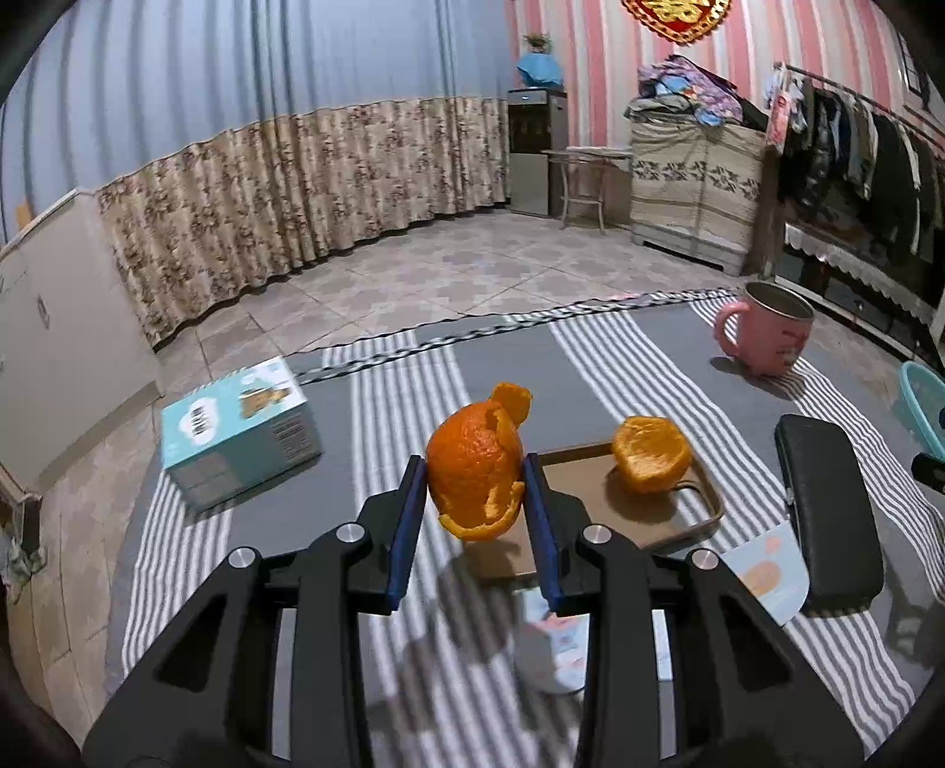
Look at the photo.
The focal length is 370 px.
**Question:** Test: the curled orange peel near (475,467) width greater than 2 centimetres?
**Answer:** yep

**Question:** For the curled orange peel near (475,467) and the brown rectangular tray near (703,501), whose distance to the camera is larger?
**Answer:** brown rectangular tray

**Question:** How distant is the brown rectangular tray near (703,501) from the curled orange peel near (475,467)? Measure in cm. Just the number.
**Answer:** 15.7

